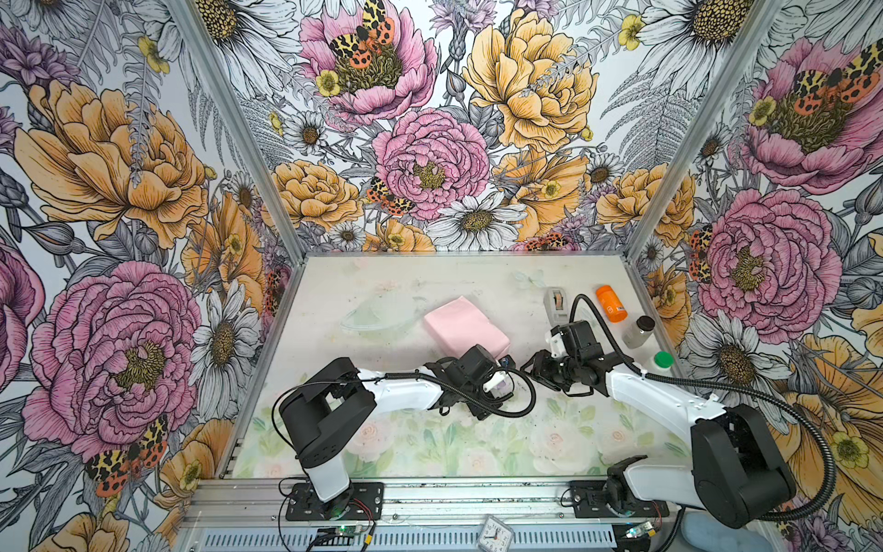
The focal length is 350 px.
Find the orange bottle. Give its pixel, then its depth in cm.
(615, 311), 103.2 cm
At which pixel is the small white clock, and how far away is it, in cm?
(494, 535), 69.7 cm
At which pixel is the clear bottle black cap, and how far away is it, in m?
(645, 323), 0.923 m
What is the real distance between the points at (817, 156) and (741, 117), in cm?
22.9
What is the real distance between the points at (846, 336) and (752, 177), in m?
0.38
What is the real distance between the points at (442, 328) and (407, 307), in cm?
19.3
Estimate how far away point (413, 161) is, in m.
1.02
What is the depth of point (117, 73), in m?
0.59
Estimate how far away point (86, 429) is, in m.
0.54
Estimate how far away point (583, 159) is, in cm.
102.0
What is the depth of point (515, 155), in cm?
101.4
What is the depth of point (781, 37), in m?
0.72
